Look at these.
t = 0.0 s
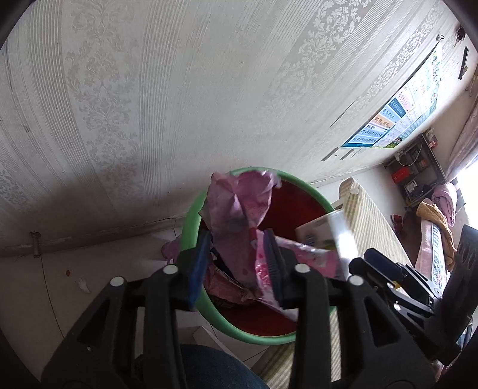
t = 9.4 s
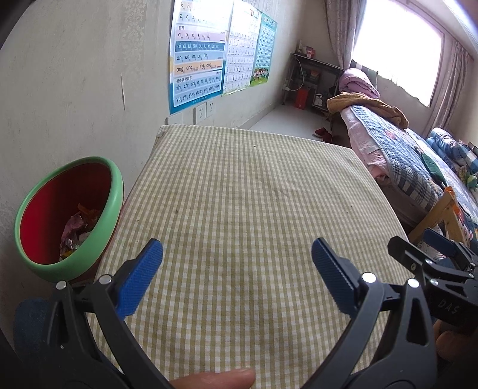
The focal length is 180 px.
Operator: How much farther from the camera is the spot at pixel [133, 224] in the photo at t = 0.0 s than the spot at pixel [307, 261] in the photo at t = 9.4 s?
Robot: 27.1 centimeters.
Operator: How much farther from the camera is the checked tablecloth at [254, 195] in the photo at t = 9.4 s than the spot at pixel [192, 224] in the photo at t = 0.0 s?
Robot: 12.0 centimeters.
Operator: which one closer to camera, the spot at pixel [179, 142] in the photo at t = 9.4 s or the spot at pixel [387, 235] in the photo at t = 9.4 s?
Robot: The spot at pixel [387, 235] in the photo at t = 9.4 s.
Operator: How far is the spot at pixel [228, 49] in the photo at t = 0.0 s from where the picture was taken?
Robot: 16.2 centimeters.
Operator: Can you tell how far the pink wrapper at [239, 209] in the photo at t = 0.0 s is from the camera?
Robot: 11.5 centimeters.
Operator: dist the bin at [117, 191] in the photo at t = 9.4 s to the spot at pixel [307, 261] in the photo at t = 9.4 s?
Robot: 28.0 centimeters.
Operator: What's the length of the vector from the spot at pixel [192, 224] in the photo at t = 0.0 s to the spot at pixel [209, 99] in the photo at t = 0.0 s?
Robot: 16.0 centimeters.
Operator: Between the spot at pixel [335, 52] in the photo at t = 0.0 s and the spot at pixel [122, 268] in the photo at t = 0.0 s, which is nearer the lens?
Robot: The spot at pixel [335, 52] in the photo at t = 0.0 s.
